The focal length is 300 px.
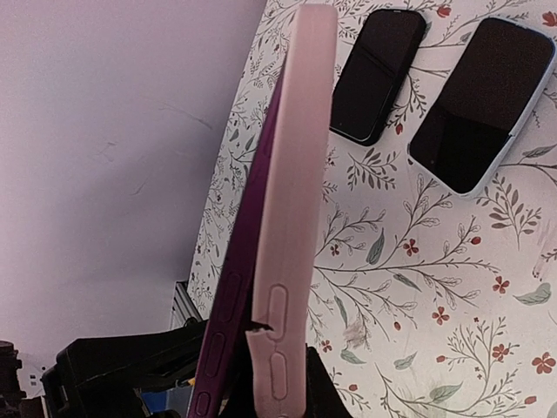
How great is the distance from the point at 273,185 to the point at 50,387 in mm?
142

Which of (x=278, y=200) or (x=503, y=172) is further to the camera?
(x=503, y=172)

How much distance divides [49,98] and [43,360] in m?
0.638

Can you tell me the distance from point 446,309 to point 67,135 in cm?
61.6

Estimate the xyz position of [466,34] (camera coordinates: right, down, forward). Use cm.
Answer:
(16.4, -15.2, 19.5)

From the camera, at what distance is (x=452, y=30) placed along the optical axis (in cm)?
20.5

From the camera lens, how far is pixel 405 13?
0.235 metres

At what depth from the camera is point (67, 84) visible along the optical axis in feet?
1.347

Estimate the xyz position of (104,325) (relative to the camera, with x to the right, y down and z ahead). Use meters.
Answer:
(-0.430, 0.290, 0.604)

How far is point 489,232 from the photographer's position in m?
0.178

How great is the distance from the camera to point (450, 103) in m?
0.199

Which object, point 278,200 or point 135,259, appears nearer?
point 278,200

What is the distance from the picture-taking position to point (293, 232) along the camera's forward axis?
0.060m

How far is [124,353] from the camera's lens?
100 mm

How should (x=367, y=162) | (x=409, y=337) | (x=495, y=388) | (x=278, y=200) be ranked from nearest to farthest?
(x=278, y=200), (x=495, y=388), (x=409, y=337), (x=367, y=162)

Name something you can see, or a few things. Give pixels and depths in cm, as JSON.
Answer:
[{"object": "pink phone case", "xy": [296, 174], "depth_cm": 6.1}]

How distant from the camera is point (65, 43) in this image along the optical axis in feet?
1.247

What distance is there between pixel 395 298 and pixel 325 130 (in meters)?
0.216
